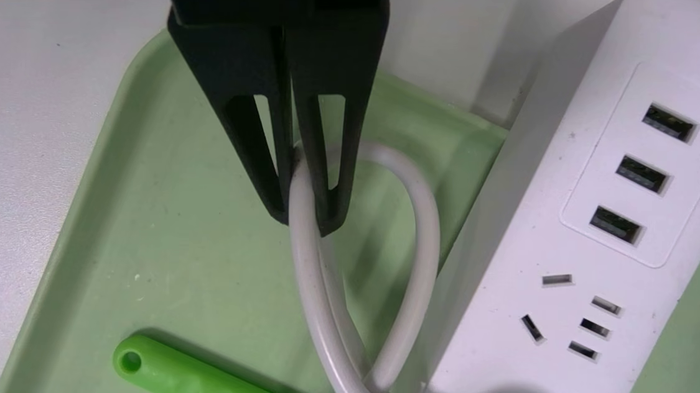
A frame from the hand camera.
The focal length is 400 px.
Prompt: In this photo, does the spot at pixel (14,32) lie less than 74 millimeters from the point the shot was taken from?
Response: nope

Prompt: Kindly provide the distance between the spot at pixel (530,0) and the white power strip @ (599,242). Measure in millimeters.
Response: about 89 millimeters

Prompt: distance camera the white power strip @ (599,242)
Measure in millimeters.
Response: about 103 millimeters

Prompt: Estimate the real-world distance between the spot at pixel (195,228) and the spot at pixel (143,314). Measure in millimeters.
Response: about 33 millimeters

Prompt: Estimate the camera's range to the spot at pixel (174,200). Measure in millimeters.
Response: about 126 millimeters

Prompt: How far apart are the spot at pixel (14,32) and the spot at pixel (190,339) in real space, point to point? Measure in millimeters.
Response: about 108 millimeters

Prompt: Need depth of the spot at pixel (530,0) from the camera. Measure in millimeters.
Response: about 142 millimeters

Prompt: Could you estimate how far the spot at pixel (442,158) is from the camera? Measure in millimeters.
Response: about 137 millimeters

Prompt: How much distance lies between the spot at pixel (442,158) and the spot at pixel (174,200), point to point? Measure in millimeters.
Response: about 89 millimeters

